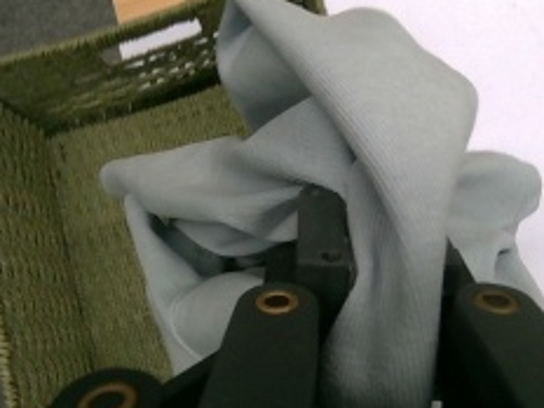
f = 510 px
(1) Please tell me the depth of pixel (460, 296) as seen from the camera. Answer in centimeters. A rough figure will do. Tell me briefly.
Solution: The estimated depth of pixel (460, 296) from the camera is 8 centimetres.
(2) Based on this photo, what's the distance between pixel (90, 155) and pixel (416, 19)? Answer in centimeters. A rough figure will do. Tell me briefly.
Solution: The distance separating pixel (90, 155) and pixel (416, 19) is roughly 31 centimetres.
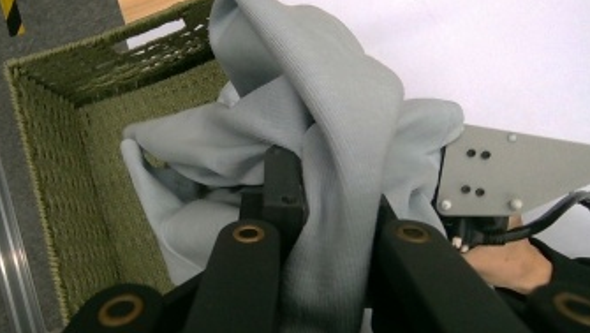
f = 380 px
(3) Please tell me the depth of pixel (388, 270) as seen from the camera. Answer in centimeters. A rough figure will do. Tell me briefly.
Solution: The estimated depth of pixel (388, 270) from the camera is 7 centimetres.
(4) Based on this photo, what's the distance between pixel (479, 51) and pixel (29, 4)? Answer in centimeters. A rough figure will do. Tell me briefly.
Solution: The distance separating pixel (479, 51) and pixel (29, 4) is roughly 131 centimetres.
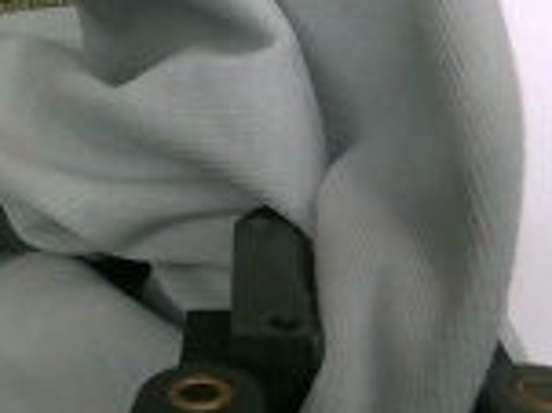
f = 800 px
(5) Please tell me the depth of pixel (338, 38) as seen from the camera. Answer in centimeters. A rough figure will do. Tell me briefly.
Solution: The estimated depth of pixel (338, 38) from the camera is 10 centimetres.
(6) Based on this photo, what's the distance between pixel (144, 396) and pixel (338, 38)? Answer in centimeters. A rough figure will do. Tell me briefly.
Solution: The distance separating pixel (144, 396) and pixel (338, 38) is roughly 5 centimetres.
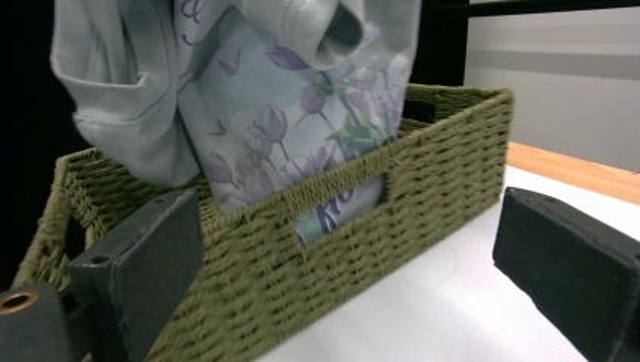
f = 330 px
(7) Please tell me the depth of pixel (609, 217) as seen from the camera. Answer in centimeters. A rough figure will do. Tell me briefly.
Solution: The estimated depth of pixel (609, 217) from the camera is 29 centimetres.
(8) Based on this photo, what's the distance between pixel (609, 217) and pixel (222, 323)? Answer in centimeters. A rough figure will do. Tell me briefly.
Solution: The distance separating pixel (609, 217) and pixel (222, 323) is roughly 34 centimetres.
